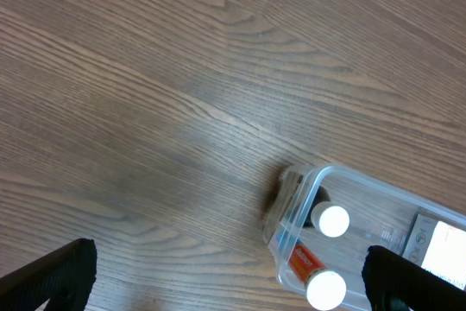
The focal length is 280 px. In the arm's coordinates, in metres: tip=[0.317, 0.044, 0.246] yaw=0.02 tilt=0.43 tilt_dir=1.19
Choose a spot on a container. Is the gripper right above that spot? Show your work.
Container: pixel (389, 212)
Spot straight below the gripper: (191, 170)
Gap right in the image ≈ 0.278 m
Gap up in the image ≈ -0.064 m
Image right, in the arm's axes = (cos(yaw), sin(yaw)) = (cos(0.02), sin(0.02)) = (1.000, 0.020)
Image up, in the arm's axes = (-sin(yaw), cos(yaw)) = (-0.020, 1.000)
Move = gap right * image right + gap up * image up = 0.278 * (1.000, 0.020) + (-0.064) * (-0.020, 1.000) = (0.279, -0.058) m
Goal = tip + move = (0.317, 0.044) + (0.279, -0.058) = (0.596, -0.014) m
Distance to move = sqrt(0.279^2 + (-0.058)^2) = 0.285 m
Lined up (within 0.02 m)? 0.285 >= 0.02, so no
